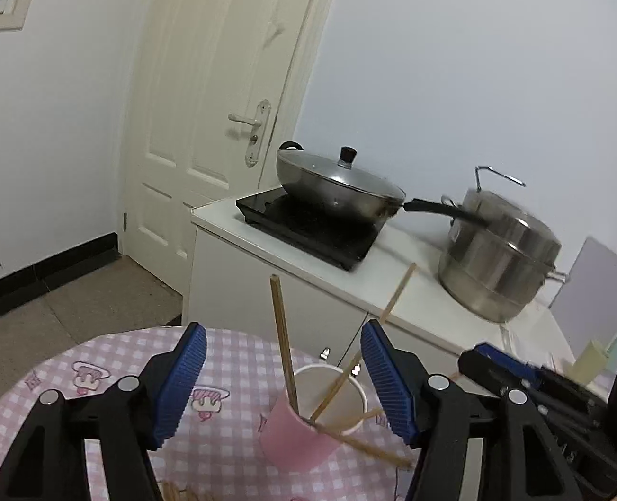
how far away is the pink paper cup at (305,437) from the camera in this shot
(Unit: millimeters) 211 millimeters
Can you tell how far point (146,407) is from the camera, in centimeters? 6.4 centimeters
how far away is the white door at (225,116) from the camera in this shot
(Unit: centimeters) 100.6 centimeters
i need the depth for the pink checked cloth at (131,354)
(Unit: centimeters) 31.1 centimeters
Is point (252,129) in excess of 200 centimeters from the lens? no
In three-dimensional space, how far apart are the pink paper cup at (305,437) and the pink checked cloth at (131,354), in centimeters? 24.8 centimeters
